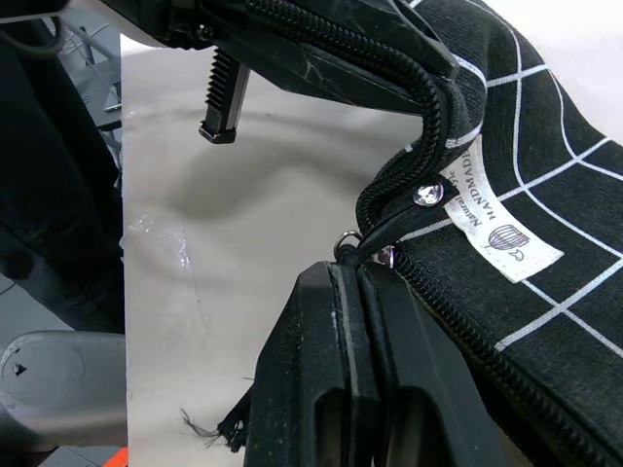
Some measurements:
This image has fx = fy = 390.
**How far do you reckon the small white label near <491, 226> is from the spot at pixel <312, 319>? [metres] A rough figure will do. Digits only.**
0.06

**How far away does the small white label near <491, 226> sit from the point where this was shot? [metres] A rough figure will do. Digits only.**
0.10

**Out of the spot at pixel <395, 338> and the spot at pixel <240, 28>, which one is the farther away?**
spot at pixel <240, 28>

**Find how much deeper the spot at pixel <524, 68> is than the spot at pixel <603, 293> in this image. [metres] A rough figure will do. Digits only.**
0.04

**If you measured from the camera, would the spot at pixel <226, 98> or the spot at pixel <312, 319> be closer?**
spot at pixel <312, 319>

